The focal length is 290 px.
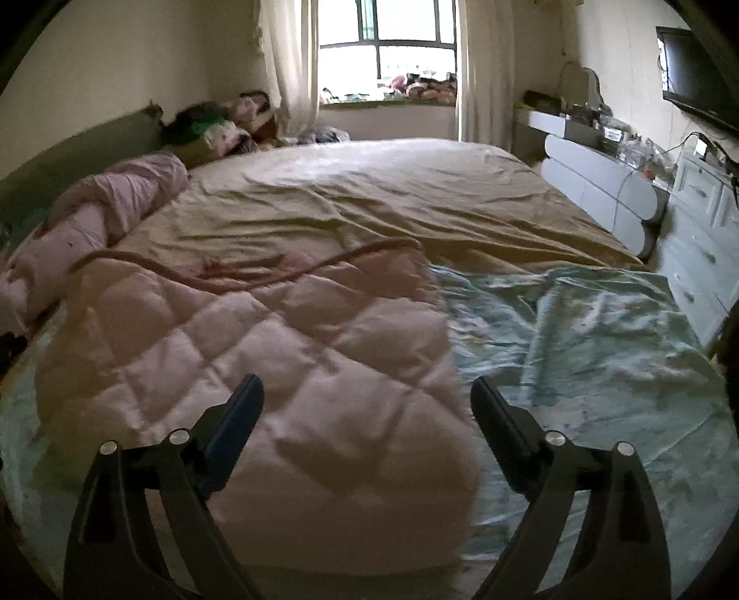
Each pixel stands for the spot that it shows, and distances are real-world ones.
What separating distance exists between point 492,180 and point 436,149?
0.449 metres

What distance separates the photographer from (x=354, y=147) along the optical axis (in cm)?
119.1

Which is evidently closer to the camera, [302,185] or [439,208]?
[439,208]

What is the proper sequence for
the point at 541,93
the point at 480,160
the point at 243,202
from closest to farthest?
the point at 243,202 < the point at 480,160 < the point at 541,93

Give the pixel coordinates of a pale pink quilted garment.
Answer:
(259, 369)

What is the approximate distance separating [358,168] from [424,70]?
222.6 cm

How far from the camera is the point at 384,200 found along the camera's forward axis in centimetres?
62.6

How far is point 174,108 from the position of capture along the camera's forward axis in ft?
5.081

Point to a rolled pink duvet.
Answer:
(93,217)

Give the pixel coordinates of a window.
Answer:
(388, 51)

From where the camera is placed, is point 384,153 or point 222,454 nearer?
point 222,454

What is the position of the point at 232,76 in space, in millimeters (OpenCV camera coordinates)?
(-1291, -2163, 1818)

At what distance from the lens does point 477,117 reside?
6.214 feet

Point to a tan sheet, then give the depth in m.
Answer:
(370, 199), 0.622 m

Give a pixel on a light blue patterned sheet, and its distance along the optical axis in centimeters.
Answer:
(578, 346), 27.5 centimeters

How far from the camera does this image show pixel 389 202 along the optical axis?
607 mm

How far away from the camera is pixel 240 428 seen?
83mm

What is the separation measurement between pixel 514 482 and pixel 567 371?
0.884 ft

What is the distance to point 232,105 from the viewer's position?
5.017 ft

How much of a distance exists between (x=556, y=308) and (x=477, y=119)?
2334mm

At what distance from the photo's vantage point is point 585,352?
26.7 cm

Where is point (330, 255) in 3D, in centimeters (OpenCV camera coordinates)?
(-6.1, -8.0, 47.2)
